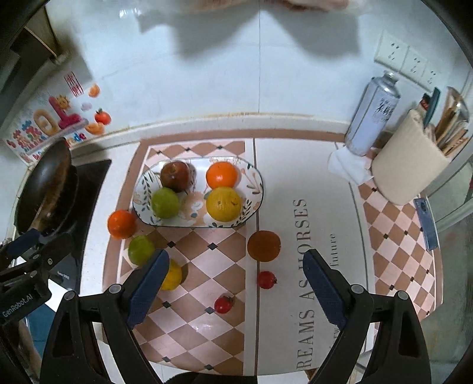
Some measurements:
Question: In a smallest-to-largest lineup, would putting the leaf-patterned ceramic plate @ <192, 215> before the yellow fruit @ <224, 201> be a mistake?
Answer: yes

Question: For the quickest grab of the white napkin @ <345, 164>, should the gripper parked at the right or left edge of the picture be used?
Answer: right

